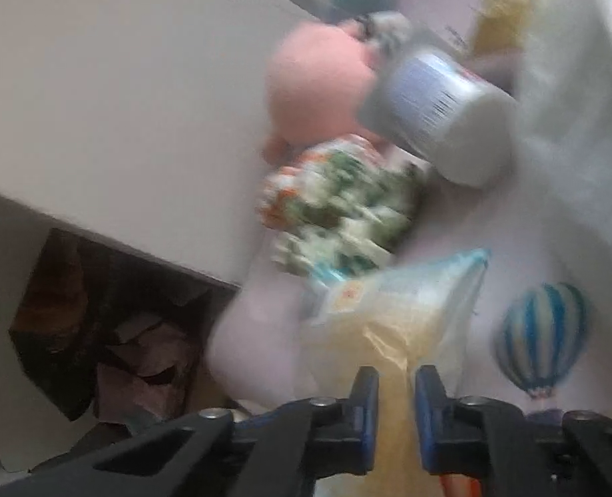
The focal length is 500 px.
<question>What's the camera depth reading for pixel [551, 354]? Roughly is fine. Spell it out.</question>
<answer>Fifteen centimetres</answer>
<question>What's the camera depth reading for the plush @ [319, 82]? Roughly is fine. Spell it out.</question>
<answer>Twenty-nine centimetres</answer>
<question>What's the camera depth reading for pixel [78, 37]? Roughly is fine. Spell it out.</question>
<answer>Thirty-six centimetres</answer>
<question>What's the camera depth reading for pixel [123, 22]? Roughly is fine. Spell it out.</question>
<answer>Thirty-eight centimetres</answer>
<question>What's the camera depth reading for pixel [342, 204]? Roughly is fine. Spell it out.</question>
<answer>Twenty-five centimetres</answer>
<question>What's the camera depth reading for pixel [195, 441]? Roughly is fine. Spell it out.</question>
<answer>Eight centimetres</answer>
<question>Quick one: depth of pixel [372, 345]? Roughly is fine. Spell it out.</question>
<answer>Thirteen centimetres</answer>
